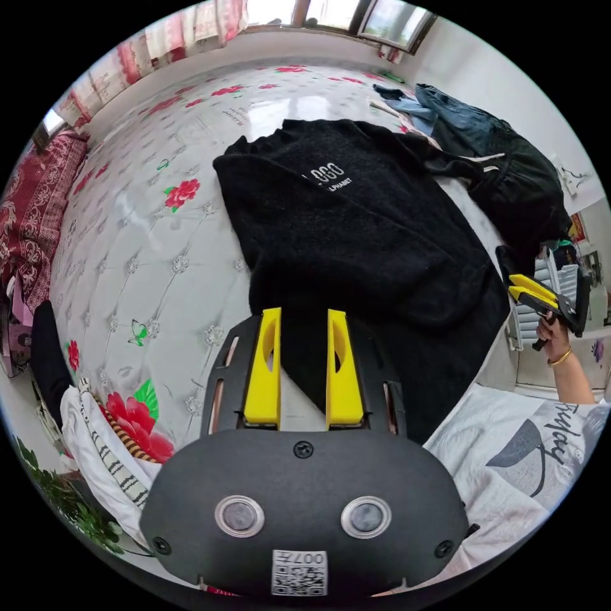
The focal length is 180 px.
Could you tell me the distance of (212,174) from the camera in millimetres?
255

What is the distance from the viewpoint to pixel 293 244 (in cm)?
23.4

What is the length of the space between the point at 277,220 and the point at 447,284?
0.304 metres

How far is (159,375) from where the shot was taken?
20.5cm

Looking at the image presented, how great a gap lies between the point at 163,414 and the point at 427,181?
2.269 feet

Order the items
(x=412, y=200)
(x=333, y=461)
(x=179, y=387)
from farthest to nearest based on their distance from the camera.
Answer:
(x=412, y=200) > (x=179, y=387) > (x=333, y=461)

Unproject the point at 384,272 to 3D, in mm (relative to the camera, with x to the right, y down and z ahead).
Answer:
(107, -54, 232)

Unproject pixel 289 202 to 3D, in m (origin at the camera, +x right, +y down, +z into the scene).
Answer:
(-0.028, -0.169, 0.247)

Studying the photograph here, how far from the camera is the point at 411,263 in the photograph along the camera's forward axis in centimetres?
24.1

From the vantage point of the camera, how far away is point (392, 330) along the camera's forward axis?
0.240 meters

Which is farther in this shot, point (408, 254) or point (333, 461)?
point (408, 254)

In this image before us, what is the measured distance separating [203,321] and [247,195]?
0.680ft

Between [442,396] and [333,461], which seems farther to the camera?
[442,396]

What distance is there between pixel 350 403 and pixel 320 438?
2.2cm

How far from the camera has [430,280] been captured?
248 mm

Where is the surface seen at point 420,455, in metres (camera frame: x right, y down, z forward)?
(0.039, 0.050, 0.042)

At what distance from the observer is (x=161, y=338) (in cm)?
21.3

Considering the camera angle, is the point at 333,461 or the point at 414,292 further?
the point at 414,292

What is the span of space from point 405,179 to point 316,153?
19.6cm

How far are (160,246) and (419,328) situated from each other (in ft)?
1.439

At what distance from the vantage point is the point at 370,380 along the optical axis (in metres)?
0.075

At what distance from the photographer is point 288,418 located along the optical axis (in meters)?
0.224

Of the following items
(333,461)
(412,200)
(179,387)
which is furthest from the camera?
(412,200)
